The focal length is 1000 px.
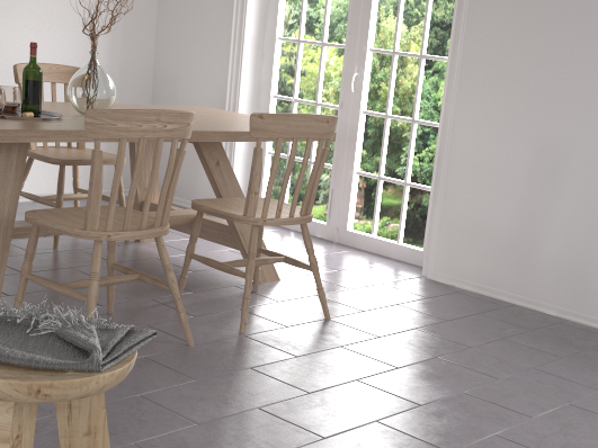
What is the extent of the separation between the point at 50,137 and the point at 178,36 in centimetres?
291

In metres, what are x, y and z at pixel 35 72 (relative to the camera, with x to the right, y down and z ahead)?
(-1.09, -0.63, 4.30)

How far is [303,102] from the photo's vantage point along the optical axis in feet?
20.4

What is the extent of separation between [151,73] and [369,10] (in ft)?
5.86

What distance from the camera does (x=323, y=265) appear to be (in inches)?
215

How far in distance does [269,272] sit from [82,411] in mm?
2740

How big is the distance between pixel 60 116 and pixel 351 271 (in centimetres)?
179

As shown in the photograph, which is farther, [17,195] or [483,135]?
[483,135]

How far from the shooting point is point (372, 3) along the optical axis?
19.0 feet

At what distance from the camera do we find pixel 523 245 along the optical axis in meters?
4.98

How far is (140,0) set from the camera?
6716 mm

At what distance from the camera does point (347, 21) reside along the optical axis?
19.4ft

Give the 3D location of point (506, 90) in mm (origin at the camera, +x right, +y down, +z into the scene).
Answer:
(1040, -669, 4994)

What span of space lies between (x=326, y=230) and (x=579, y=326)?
1.94 meters

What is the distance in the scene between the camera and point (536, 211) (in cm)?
491

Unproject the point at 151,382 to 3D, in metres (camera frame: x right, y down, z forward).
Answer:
(-0.50, 0.54, 3.44)

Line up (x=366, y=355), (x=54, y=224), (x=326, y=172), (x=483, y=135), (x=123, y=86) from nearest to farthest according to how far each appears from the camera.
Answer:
1. (x=54, y=224)
2. (x=366, y=355)
3. (x=483, y=135)
4. (x=326, y=172)
5. (x=123, y=86)

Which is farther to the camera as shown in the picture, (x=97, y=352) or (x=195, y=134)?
(x=195, y=134)

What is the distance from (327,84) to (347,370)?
9.00ft

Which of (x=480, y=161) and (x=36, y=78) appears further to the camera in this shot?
(x=480, y=161)

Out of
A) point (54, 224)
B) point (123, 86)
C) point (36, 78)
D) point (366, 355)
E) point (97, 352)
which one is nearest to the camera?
point (97, 352)

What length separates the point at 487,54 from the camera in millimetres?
5059

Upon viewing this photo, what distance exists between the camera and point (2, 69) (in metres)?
6.12
